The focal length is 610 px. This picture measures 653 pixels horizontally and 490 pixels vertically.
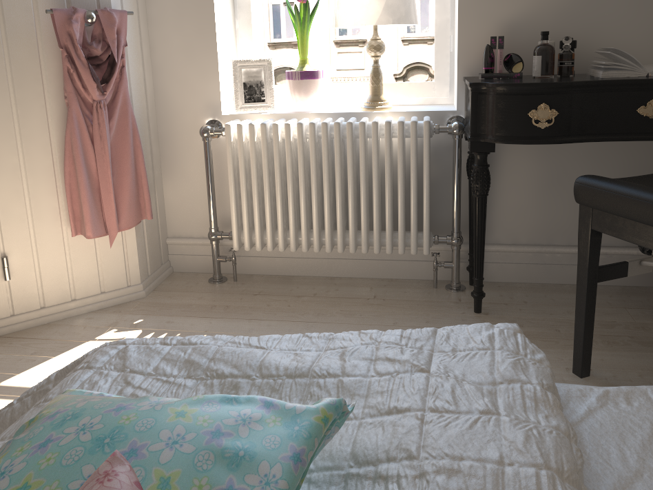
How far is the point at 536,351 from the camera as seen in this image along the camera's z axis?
86 cm

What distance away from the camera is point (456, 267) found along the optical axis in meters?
2.40

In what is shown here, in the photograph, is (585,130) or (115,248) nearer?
(585,130)

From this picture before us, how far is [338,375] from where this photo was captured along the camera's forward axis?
0.82 m

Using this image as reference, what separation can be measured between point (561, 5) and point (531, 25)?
122mm

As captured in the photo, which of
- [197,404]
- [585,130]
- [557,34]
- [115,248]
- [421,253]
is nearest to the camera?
[197,404]

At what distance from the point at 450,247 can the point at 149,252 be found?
1.23m

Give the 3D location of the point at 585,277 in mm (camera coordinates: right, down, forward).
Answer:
(714, 88, 1709)

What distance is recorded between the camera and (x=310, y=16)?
2423 mm

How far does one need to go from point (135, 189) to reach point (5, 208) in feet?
1.48

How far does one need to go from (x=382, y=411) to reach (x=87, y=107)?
1808mm

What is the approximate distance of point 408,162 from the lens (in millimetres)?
2410

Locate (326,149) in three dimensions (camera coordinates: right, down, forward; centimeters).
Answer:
(0, -36, 228)

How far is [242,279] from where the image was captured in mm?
2611

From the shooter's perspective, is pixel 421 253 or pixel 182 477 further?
pixel 421 253

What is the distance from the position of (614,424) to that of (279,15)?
2206 millimetres

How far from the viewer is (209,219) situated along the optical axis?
263 cm

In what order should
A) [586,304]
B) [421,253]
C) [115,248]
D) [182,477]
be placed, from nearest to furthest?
[182,477] < [586,304] < [115,248] < [421,253]

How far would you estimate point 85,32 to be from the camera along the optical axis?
205 cm

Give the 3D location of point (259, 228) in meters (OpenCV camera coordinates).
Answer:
(-0.27, -0.07, 2.43)

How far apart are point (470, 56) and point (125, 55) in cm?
129

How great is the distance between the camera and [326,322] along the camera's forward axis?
2.20 m

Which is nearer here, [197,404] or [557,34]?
[197,404]
